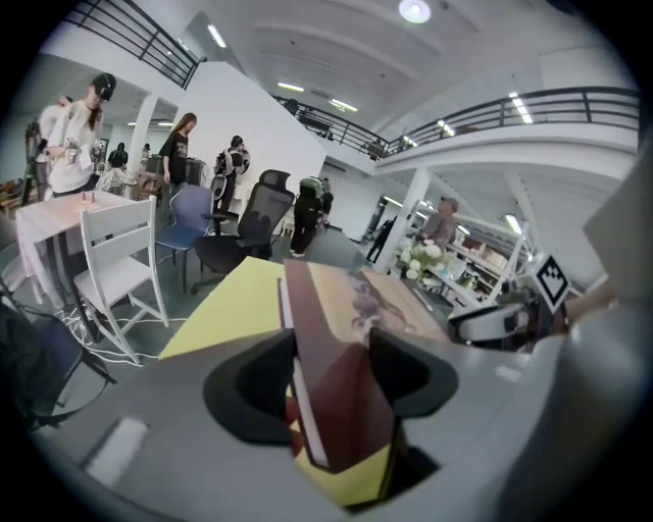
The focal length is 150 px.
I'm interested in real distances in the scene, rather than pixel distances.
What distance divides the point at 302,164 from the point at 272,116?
1210 mm

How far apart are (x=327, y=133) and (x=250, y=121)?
8.513ft

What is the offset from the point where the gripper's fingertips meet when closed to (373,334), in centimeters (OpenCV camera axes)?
(2.2, 0.0, -1.9)

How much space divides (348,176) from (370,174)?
85.4 cm

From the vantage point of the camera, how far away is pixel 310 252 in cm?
295.6

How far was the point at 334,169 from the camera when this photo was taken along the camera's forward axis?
4.95 meters

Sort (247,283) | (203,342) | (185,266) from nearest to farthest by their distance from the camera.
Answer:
(203,342) → (247,283) → (185,266)

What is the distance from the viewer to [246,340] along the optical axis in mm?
68

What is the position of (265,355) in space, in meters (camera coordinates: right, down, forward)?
(-0.030, 0.049, 0.063)

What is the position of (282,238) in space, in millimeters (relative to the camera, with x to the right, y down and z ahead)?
(-957, -321, 3087)

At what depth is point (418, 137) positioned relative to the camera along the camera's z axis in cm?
315.7

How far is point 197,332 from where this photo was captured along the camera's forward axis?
234 mm

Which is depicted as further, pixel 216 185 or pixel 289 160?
pixel 289 160

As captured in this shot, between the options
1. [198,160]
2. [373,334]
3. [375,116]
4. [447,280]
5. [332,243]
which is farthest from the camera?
[375,116]

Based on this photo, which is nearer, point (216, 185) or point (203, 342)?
point (203, 342)

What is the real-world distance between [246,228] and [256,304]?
43.80 inches

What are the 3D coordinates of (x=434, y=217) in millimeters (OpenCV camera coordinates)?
(1254, -426, 1588)

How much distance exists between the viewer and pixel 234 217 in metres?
3.01

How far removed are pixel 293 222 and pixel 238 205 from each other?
125.4 cm

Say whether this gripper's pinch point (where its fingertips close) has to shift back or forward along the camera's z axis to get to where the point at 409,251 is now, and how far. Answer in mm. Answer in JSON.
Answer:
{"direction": "forward", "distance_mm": 477}

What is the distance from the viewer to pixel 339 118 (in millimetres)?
3889

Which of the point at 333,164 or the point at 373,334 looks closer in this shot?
the point at 373,334

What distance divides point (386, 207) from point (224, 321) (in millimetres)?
6478

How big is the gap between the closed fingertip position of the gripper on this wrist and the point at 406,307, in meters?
0.08

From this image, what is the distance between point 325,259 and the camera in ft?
9.56

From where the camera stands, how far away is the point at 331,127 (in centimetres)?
403.1

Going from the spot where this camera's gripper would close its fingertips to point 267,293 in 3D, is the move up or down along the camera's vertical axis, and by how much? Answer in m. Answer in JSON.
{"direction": "down", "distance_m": 0.067}
